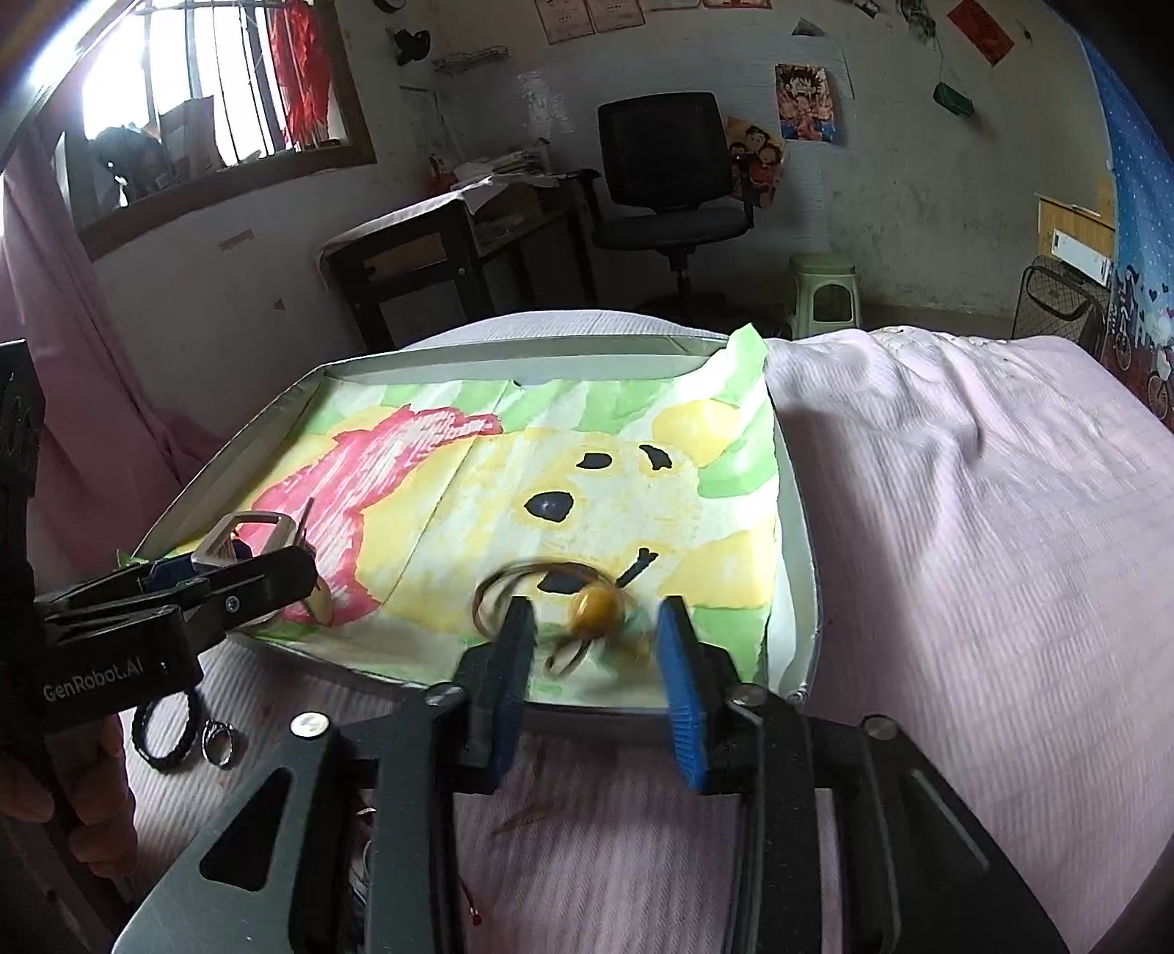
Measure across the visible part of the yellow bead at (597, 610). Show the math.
Real span ≈ 1.7 cm
Edge pixels: (569, 608), (623, 612)
Span in the image = √((623 - 569)² + (612 - 608)²) = 54 px
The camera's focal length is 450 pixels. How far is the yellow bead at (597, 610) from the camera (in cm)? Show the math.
Distance from the camera = focal length · real span / span in the image = 450 · 1.7 / 54 = 14.2 cm
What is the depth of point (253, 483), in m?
0.264
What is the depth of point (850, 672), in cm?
13.8
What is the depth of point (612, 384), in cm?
30.2
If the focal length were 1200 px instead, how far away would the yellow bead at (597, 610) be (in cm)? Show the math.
Distance from the camera = focal length · real span / span in the image = 1200 · 1.7 / 54 = 37.8 cm
